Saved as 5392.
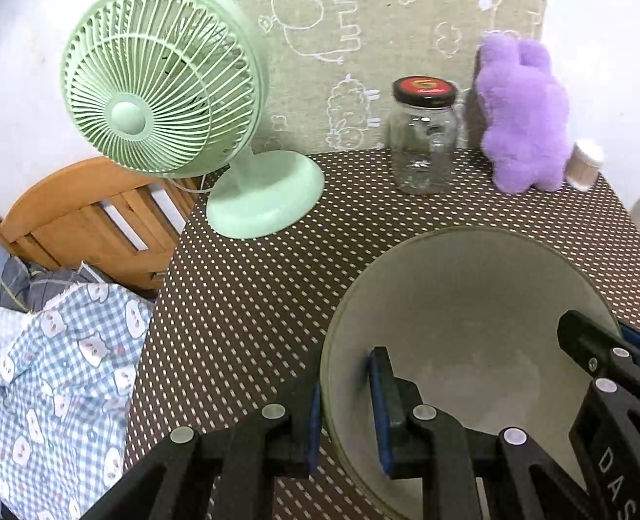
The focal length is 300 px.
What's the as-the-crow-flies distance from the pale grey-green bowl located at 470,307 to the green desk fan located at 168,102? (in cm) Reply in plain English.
The distance from the pale grey-green bowl located at 470,307 to the green desk fan located at 168,102 is 25.4 centimeters.
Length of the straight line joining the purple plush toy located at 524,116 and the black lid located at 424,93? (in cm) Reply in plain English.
The real-world distance between the purple plush toy located at 524,116 and the black lid located at 424,93 is approximately 14.9 centimeters.
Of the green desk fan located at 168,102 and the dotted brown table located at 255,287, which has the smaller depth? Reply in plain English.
Comparing the green desk fan located at 168,102 with the dotted brown table located at 255,287, the nearer to the camera is the green desk fan.
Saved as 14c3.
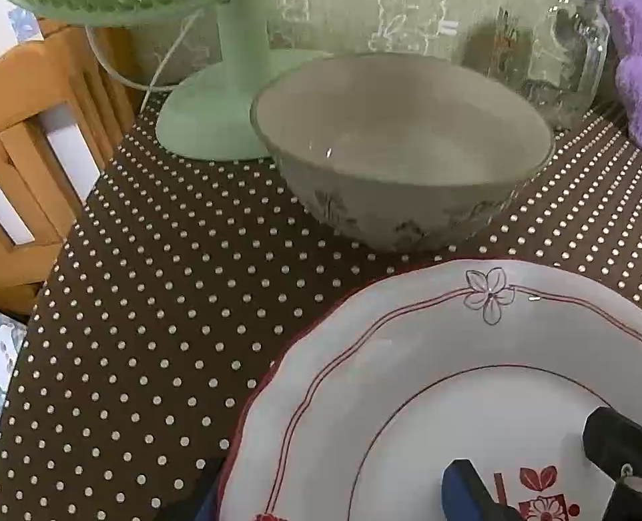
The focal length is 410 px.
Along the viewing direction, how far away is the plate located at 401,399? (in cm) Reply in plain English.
Relative to the camera, the plate located at 401,399 sits at a depth of 12.5 centimeters.
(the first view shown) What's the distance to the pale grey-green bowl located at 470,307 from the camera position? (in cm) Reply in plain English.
The pale grey-green bowl located at 470,307 appears at a camera distance of 12.8 centimeters.
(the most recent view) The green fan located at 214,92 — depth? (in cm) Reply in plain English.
The depth of the green fan located at 214,92 is 28.7 centimeters.
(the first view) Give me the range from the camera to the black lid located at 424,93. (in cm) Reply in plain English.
Measured from the camera, the black lid located at 424,93 is 26.9 centimeters away.
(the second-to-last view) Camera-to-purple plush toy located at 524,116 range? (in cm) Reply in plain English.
In camera coordinates, the purple plush toy located at 524,116 has a depth of 28.5 centimeters.
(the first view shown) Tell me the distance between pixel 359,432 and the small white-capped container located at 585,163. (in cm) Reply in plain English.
The distance from pixel 359,432 to the small white-capped container located at 585,163 is 49.2 centimeters.
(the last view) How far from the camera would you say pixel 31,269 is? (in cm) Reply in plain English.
Relative to the camera, pixel 31,269 sits at a depth of 53.1 centimeters.
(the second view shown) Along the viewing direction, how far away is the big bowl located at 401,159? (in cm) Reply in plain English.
Relative to the camera, the big bowl located at 401,159 sits at a depth of 20.0 centimeters.
